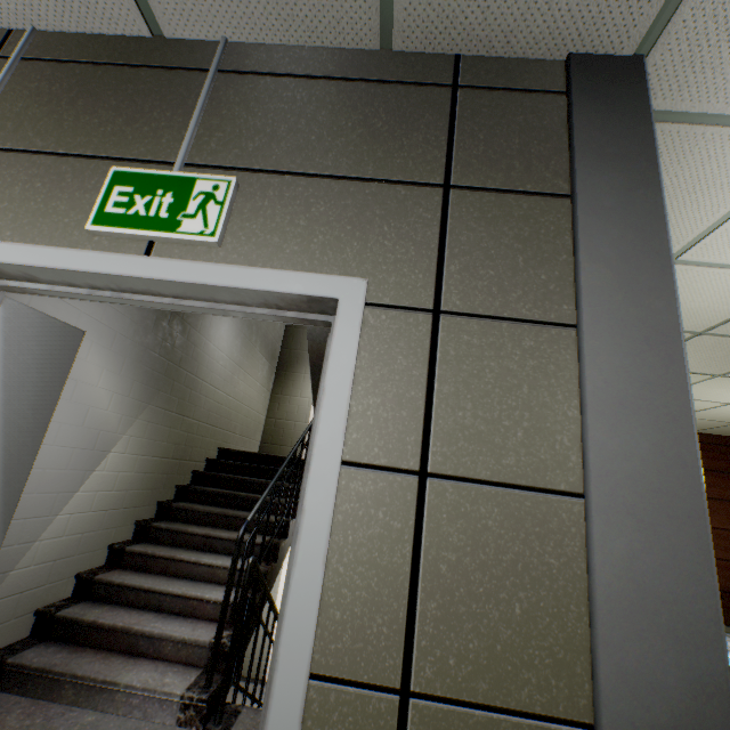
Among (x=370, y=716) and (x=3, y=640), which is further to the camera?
(x=3, y=640)

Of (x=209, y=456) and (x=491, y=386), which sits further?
(x=209, y=456)

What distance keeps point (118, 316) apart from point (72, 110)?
200cm

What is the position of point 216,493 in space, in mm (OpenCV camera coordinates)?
(-1767, 1523, 4332)

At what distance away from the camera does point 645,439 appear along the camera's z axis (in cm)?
99

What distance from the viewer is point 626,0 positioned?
1.29 m

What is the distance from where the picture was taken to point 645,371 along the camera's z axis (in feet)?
3.45

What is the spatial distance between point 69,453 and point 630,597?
11.5ft

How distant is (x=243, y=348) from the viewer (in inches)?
231

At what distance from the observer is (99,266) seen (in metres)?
1.20

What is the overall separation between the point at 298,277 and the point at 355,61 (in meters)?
1.07

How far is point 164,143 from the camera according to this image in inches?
55.7

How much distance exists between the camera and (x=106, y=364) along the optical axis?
3.08 metres

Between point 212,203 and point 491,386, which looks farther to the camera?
point 212,203

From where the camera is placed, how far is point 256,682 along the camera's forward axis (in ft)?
10.2

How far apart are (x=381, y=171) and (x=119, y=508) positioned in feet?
12.4

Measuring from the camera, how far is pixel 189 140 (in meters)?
1.40

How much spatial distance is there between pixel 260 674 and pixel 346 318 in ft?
24.3

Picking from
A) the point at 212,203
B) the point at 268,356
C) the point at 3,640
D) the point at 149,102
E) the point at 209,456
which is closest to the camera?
the point at 212,203

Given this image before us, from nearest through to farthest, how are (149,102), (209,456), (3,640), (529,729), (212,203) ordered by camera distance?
(529,729), (212,203), (149,102), (3,640), (209,456)

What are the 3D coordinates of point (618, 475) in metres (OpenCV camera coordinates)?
(0.67, 0.29, 0.97)

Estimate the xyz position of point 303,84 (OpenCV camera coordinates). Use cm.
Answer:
(-25, -114, 149)

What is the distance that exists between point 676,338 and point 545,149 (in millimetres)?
805
